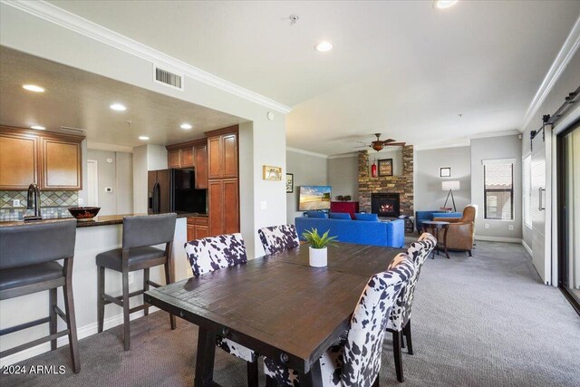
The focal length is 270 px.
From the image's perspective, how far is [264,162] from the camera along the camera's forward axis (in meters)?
3.82

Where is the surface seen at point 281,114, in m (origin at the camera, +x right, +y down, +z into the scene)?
(-0.13, -1.21, 4.16)

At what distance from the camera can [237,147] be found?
3928 millimetres

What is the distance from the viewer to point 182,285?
158cm

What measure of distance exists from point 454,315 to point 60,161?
5998 millimetres

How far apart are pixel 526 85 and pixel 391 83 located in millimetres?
1968

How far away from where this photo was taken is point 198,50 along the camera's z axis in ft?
8.29

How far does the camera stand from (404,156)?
8625 mm

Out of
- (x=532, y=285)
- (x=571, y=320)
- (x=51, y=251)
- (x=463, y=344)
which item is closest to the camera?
(x=51, y=251)

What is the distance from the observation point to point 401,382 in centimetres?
182

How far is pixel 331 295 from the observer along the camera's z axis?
143 centimetres

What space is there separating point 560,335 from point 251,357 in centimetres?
281

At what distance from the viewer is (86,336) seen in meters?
2.44

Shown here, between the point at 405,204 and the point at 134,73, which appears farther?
the point at 405,204

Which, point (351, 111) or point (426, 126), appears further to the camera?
point (426, 126)

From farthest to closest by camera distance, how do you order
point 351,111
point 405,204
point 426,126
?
point 405,204, point 426,126, point 351,111

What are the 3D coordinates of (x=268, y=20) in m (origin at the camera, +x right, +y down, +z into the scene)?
(-0.17, -1.36, 2.12)

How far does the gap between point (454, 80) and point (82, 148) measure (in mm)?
5968

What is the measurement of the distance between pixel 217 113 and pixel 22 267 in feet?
7.55

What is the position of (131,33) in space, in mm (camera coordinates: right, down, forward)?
(-1314, -1326, 2246)

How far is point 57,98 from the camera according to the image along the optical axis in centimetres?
279

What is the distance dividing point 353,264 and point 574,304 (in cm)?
292

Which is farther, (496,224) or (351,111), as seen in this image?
(496,224)
